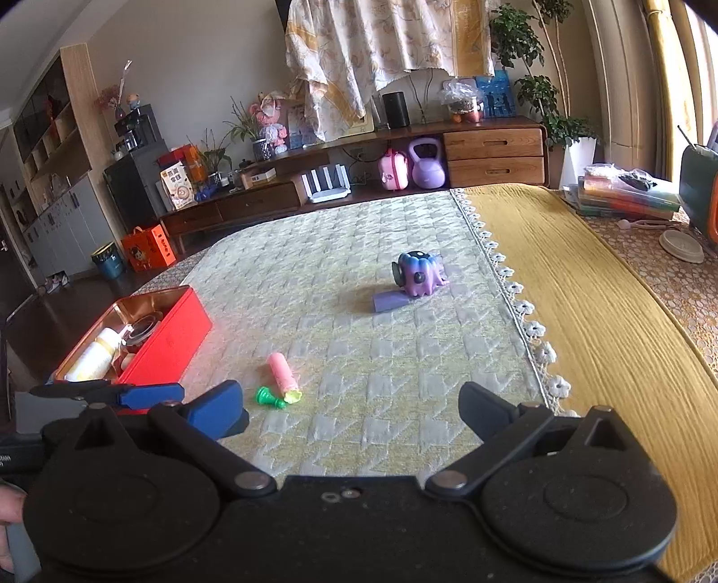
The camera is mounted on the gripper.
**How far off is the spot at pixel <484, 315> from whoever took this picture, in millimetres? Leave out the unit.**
310

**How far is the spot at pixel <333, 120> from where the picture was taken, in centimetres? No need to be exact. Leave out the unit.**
169

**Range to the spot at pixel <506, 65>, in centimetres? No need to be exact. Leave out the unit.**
122

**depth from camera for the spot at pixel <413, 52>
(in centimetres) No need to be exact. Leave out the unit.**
133

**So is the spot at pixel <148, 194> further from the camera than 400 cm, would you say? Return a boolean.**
False

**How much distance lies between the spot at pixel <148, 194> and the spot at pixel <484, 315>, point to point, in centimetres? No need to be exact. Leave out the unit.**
247

